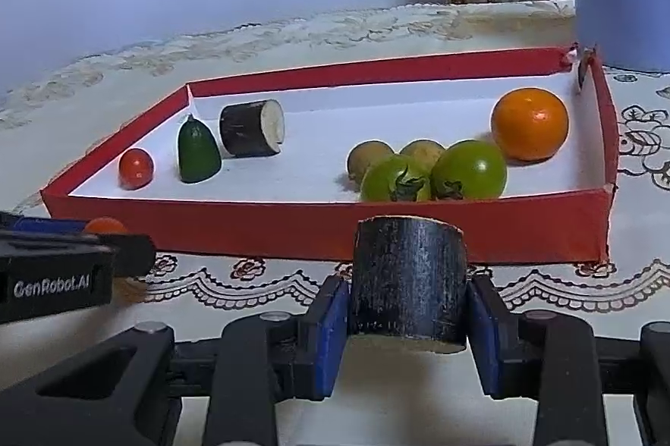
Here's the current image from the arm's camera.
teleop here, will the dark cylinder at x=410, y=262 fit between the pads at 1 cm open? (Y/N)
N
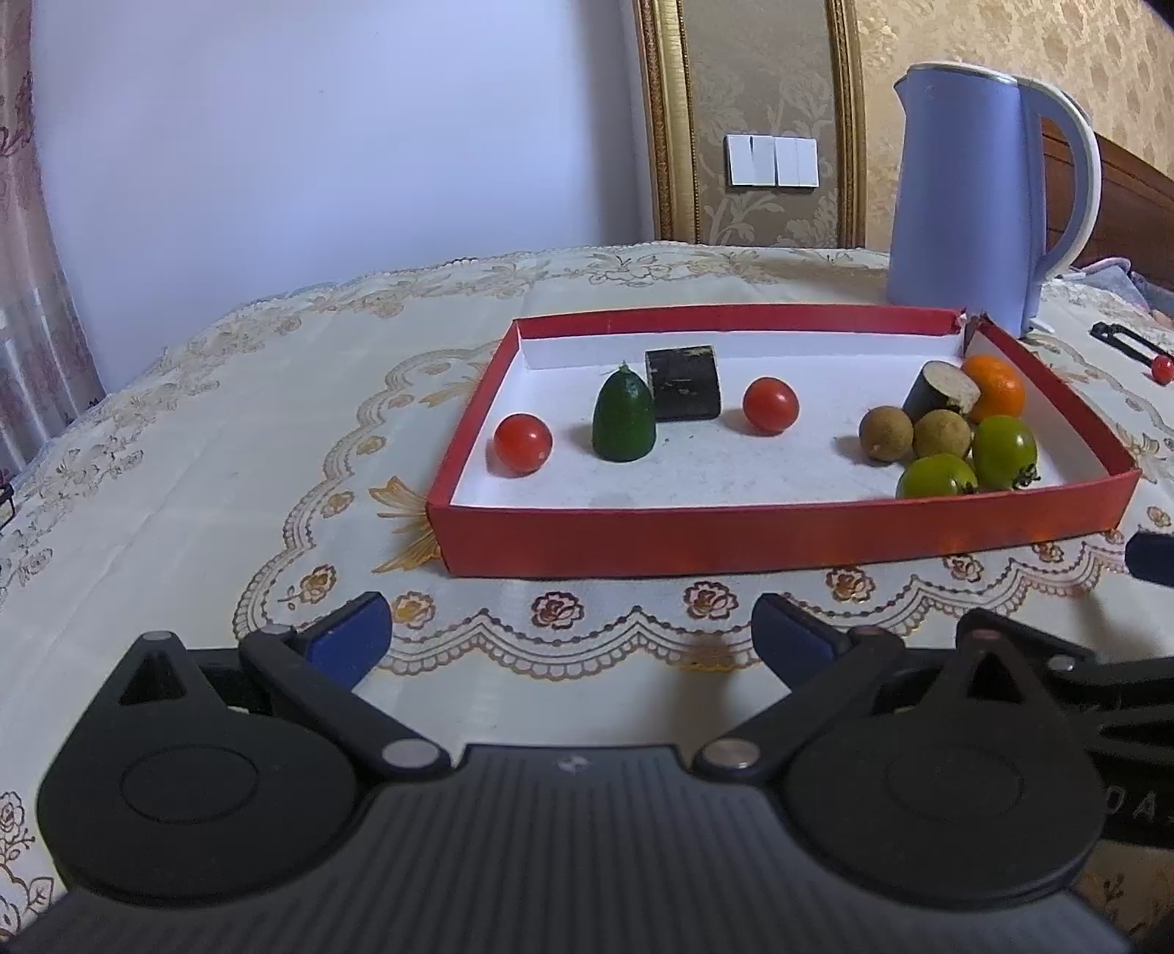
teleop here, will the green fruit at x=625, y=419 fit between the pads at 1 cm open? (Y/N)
N
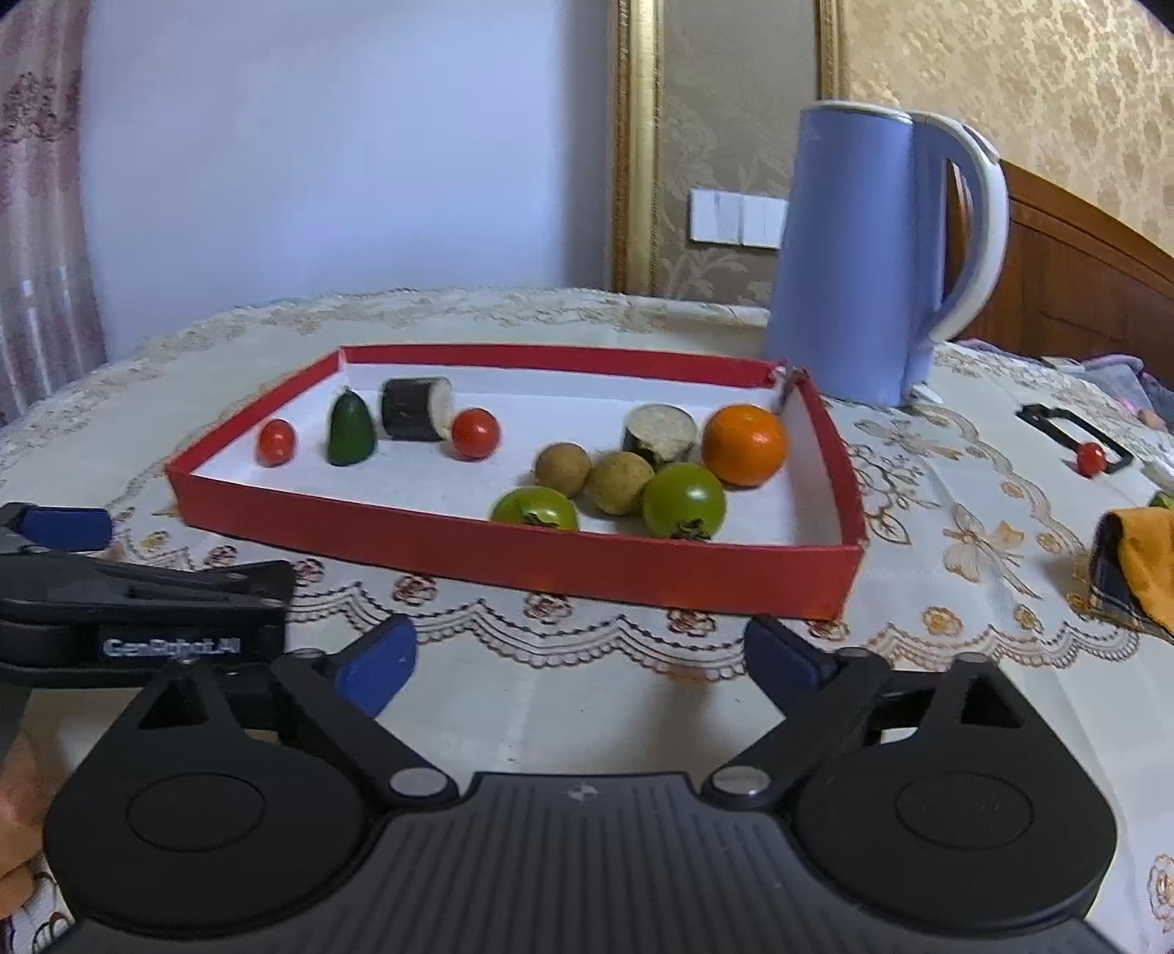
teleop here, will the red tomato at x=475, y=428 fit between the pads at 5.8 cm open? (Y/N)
Y
